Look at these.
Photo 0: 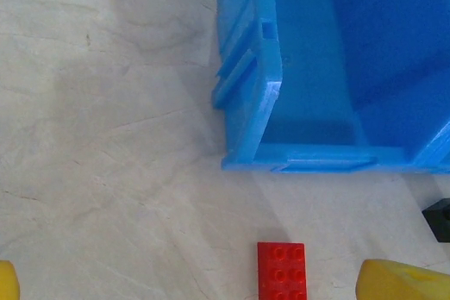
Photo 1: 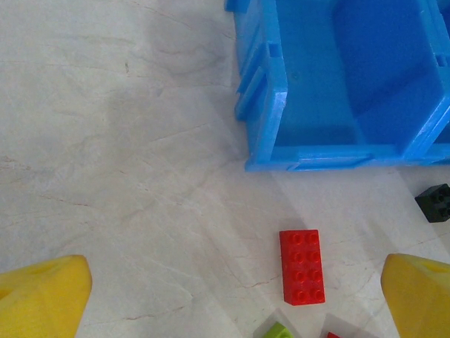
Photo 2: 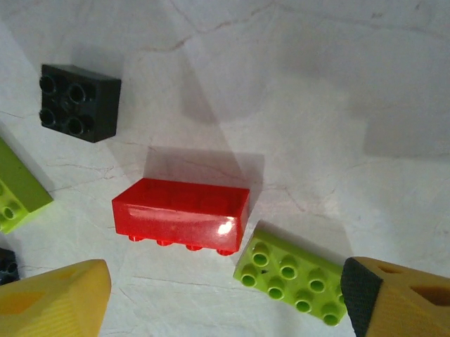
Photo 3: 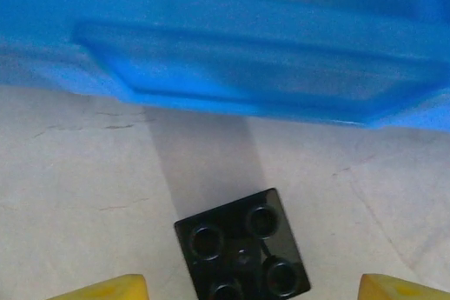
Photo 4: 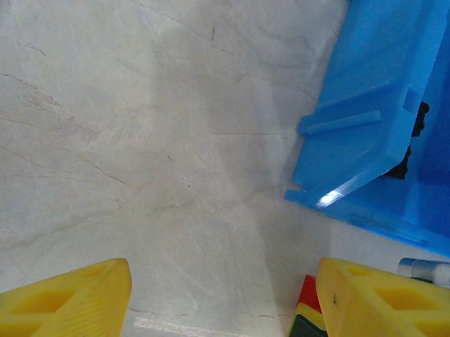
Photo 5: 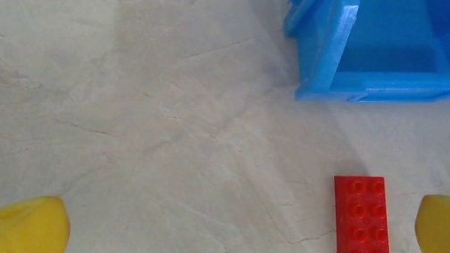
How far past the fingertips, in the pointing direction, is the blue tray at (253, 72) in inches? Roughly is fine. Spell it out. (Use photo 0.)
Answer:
six inches
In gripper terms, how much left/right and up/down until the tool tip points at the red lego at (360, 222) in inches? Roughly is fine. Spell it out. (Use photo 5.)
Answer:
right: three inches, down: five inches
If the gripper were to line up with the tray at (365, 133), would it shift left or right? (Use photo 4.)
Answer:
right
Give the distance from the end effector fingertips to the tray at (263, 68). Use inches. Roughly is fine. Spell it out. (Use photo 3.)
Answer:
two inches
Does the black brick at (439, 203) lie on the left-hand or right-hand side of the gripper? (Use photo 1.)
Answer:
right
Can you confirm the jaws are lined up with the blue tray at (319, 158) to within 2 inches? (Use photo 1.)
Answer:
no
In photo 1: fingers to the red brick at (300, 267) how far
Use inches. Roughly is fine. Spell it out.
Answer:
seven inches
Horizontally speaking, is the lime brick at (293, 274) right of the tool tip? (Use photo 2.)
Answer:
yes
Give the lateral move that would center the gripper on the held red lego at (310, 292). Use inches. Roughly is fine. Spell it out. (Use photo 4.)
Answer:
right: three inches
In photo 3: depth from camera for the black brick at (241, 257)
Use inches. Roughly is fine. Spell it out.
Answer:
four inches
